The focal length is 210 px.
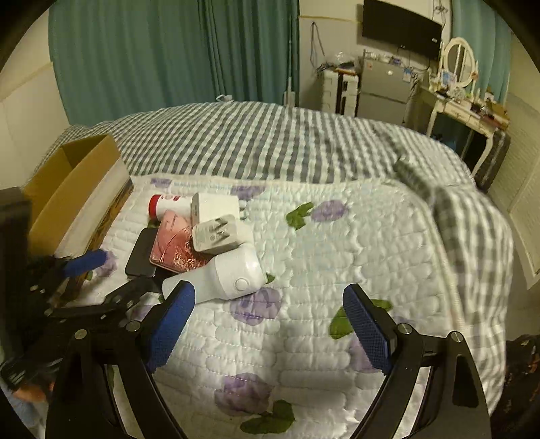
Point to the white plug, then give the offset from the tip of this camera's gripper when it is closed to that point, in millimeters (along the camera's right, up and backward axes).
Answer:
(221, 233), offset (-47, 30, -65)

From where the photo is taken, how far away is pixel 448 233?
0.13m

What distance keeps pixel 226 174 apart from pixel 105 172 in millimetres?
184

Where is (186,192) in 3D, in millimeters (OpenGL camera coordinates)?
(-118, 47, -276)

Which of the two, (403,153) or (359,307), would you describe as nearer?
(359,307)

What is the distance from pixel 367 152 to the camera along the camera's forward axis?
298 mm

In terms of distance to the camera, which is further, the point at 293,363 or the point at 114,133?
the point at 114,133

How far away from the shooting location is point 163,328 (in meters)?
0.07

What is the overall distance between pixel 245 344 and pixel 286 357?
3.7 cm

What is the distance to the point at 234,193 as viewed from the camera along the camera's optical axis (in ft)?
0.89

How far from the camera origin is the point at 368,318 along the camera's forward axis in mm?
77

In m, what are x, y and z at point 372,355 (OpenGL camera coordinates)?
(0.044, -0.055, -0.069)

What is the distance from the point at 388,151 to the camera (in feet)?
0.98

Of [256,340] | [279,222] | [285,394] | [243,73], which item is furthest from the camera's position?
[243,73]

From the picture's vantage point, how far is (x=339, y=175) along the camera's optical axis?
0.27 meters

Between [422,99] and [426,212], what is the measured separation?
6.174 ft

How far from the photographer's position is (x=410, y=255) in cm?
13.8

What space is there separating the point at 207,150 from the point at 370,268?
0.29 meters

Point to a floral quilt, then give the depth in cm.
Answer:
(338, 257), 17.9 cm
